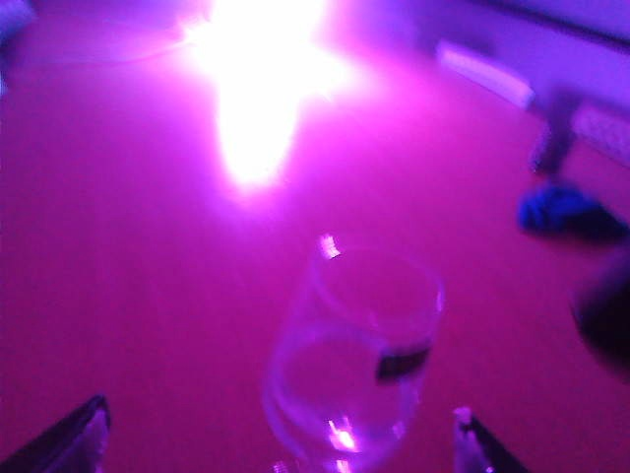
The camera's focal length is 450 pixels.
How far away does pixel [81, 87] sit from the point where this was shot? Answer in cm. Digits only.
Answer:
89.7
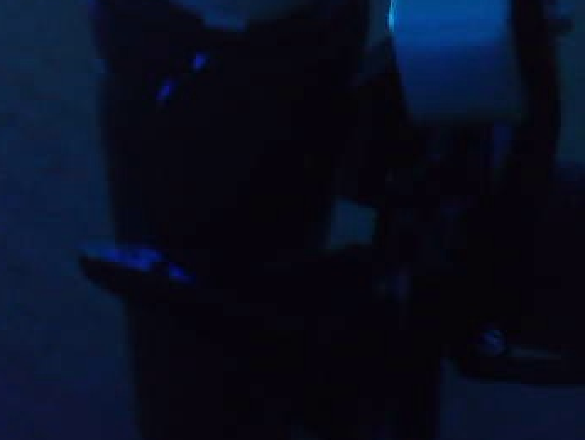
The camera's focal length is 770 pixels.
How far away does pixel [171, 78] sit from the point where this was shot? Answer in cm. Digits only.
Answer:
17.0
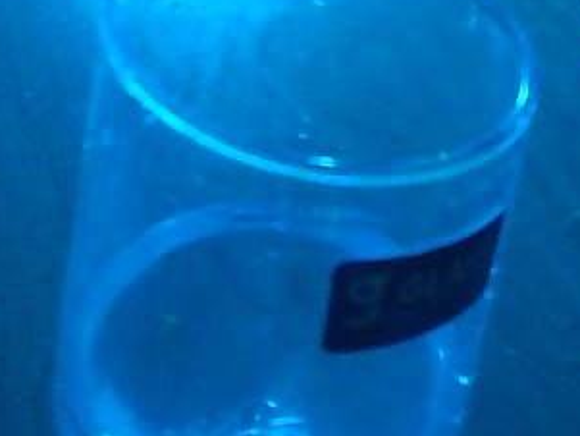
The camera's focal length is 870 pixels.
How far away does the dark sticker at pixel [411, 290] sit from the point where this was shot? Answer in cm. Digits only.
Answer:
10.7
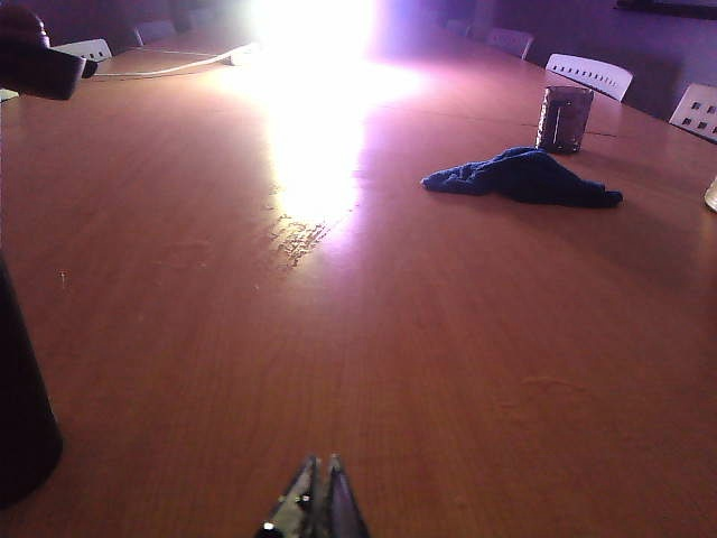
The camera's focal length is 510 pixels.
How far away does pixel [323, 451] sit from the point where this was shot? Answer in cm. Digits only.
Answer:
28.0
